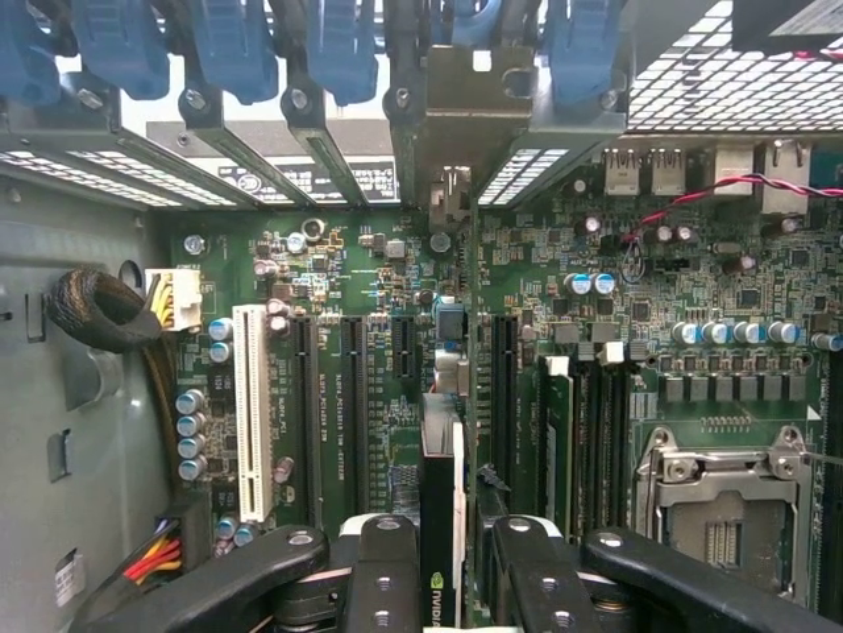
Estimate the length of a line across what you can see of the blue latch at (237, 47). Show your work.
True size ~ 1.2 cm
Edges: (199, 57), (270, 40)
Size in pixels = sqrt((270 - 199)**2 + (57 - 40)**2) = 73 px
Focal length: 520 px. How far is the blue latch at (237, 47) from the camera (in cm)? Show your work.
Distance from the camera = focal length * true size / size in pixels = 520 * 1.2 / 73 = 8.5 cm
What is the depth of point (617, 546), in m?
0.099
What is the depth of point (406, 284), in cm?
21.4
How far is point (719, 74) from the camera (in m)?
0.126
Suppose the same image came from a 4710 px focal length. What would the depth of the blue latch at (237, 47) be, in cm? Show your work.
Distance from the camera = focal length * true size / size in pixels = 4710 * 1.2 / 73 = 77.4 cm
